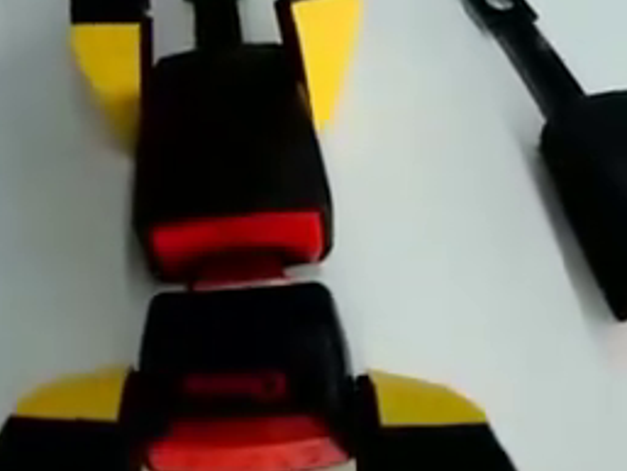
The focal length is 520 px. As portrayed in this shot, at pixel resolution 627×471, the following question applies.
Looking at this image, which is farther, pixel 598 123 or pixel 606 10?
pixel 606 10

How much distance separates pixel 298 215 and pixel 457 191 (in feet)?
0.211

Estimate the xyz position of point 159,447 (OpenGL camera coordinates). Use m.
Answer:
(-0.032, -0.048, -0.105)

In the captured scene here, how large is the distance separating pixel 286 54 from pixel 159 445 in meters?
0.117

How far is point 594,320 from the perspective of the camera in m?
0.145

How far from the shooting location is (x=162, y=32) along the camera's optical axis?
0.628ft

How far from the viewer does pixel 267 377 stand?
0.109 m

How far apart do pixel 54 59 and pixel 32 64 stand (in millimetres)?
10

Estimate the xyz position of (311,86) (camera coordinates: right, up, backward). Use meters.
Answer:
(0.000, 0.045, -0.153)

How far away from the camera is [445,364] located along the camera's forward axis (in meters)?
0.139

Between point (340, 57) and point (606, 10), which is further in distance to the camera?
point (606, 10)

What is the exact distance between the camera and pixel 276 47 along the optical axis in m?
0.159

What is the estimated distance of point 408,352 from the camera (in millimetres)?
141

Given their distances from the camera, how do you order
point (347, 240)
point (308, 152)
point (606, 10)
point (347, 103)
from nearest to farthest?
1. point (308, 152)
2. point (347, 240)
3. point (347, 103)
4. point (606, 10)

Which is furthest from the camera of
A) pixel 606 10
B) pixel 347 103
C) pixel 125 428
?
pixel 606 10

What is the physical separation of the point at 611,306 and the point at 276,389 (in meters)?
0.109

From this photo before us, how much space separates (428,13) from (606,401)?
16.5 centimetres

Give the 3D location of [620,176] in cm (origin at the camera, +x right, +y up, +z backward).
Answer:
(9.5, 1.4, -13.8)

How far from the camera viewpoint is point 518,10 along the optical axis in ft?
0.648

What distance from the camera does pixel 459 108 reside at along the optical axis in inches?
7.06

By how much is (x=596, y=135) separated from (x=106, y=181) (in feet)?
0.533

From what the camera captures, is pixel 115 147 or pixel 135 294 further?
pixel 115 147

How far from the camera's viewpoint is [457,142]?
172 mm
